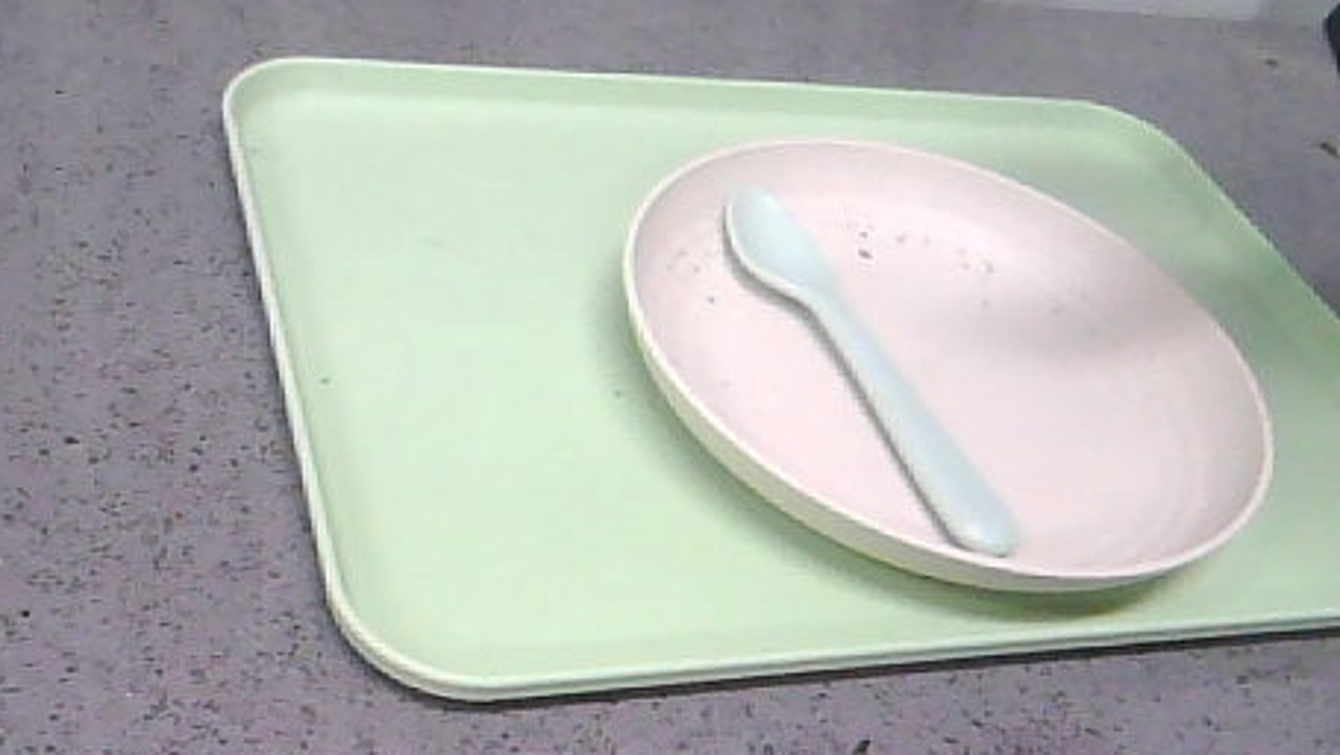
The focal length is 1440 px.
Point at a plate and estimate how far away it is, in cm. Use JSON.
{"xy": [1071, 365], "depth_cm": 47.3}
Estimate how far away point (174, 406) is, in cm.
38.4
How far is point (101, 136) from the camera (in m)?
0.458
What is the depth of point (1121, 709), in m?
0.382
